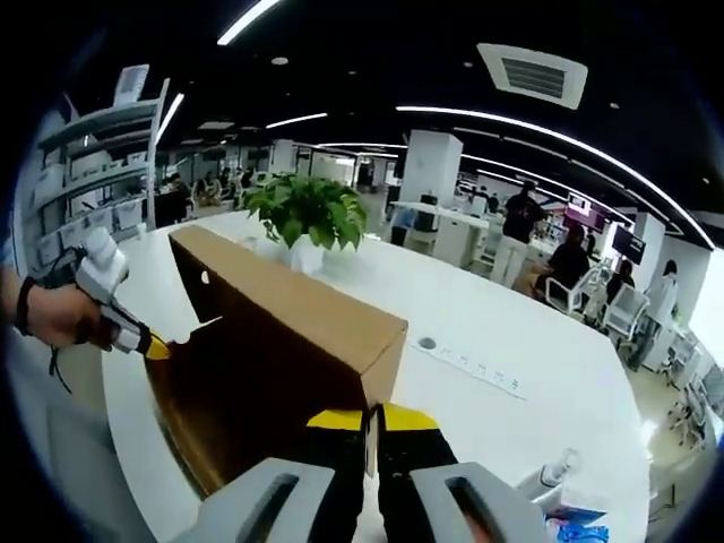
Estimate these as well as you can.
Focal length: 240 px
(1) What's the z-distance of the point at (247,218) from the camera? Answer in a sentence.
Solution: From where the picture was taken, the point at (247,218) is about 1.32 m away.
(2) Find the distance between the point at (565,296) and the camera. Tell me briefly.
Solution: The point at (565,296) sits 1.84 m from the camera.
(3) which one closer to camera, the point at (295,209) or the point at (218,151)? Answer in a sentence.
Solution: Of the point at (295,209) and the point at (218,151), the lower depth value goes to the point at (295,209).
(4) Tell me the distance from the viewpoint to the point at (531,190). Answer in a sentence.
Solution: The camera sees the point at (531,190) at a depth of 2.06 m.
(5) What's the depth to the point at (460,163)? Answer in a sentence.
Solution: Relative to the camera, the point at (460,163) sits at a depth of 5.31 m.
